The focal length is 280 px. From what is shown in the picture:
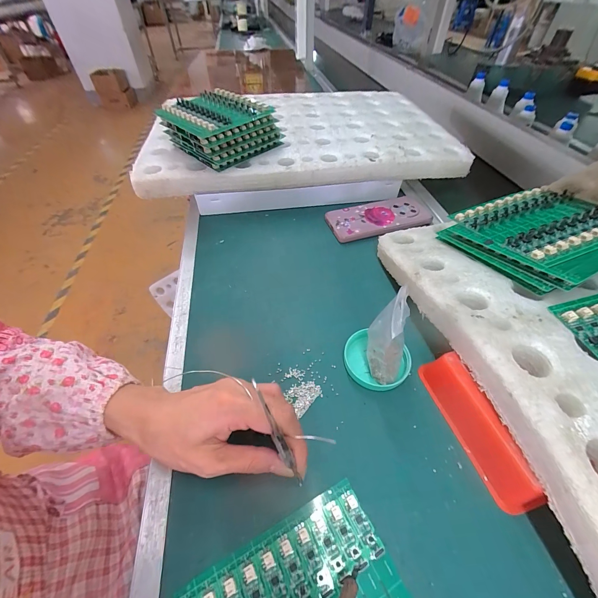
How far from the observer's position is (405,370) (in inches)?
11.32

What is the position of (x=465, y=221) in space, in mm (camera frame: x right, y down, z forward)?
(202, -95, 347)

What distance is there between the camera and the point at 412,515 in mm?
218

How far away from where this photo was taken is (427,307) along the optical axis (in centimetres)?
29.4

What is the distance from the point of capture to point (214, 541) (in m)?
0.21

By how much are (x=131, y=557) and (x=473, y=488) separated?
0.34m

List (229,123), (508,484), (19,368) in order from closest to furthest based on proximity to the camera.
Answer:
(508,484)
(19,368)
(229,123)

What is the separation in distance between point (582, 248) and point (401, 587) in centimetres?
32.4

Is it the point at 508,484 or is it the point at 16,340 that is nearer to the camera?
the point at 508,484

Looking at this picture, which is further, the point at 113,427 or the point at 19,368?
the point at 19,368

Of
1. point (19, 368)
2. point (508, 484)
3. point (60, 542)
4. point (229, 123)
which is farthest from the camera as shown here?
point (229, 123)

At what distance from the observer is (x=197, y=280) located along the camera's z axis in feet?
1.21

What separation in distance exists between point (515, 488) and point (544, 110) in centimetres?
116.4

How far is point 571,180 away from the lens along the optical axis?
0.38m

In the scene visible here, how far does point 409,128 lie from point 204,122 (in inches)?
14.38

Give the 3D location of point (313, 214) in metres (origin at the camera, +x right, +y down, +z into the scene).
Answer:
(0.025, -0.143, 0.479)

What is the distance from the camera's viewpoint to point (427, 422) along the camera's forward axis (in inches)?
10.34

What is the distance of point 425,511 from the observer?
0.22m

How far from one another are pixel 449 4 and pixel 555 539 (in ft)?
4.59

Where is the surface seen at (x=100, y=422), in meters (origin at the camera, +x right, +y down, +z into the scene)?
(-0.152, 0.095, 0.219)

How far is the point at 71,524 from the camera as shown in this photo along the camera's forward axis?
0.29 m

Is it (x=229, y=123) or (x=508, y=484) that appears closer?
(x=508, y=484)

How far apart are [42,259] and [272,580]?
1.96 meters
